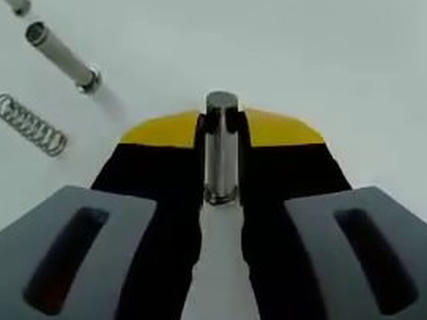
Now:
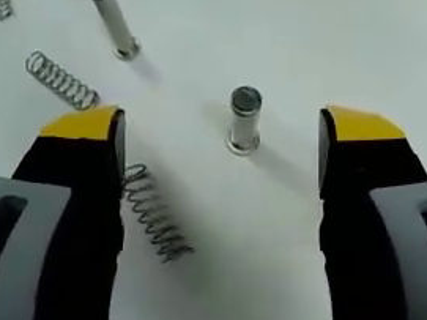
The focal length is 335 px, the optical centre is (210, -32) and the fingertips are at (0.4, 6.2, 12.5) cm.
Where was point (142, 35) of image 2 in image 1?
[102, 62]
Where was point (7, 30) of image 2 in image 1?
out of view
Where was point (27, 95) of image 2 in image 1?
[1, 139]
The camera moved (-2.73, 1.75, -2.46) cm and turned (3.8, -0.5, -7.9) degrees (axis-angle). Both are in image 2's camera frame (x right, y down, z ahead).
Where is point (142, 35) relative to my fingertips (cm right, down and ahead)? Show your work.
Match in image 1: (102, 62)
Lens distortion: too large to triangulate
Depth by eye ≈ 20.5 cm
Right of the camera ≈ -4.3 cm
Down from the camera ≈ 4.2 cm
Offset = (right, down, depth) - fingertips = (-4.3, 4.2, 20.5) - (0.4, 6.2, 12.5) = (-4.7, -2.0, 8.0) cm
Between the fingers? no
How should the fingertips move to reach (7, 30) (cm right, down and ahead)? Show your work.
Match in image 1: out of view, so can't triangulate
Depth by eye ≈ 21.0 cm
Right of the camera ≈ -15.0 cm
Down from the camera ≈ 4.6 cm
Offset = (right, down, depth) - fingertips = (-15.0, 4.6, 21.0) - (0.4, 6.2, 12.5) = (-15.4, -1.6, 8.5) cm
Between the fingers? no
